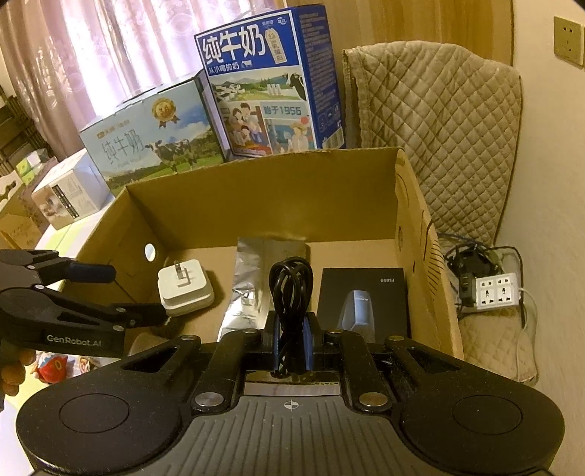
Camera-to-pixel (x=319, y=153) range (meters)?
About 0.261 m.

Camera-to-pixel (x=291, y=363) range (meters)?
About 0.109 m.

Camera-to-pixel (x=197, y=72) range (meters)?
About 0.422 m.

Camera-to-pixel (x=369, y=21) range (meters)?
About 0.396 m.

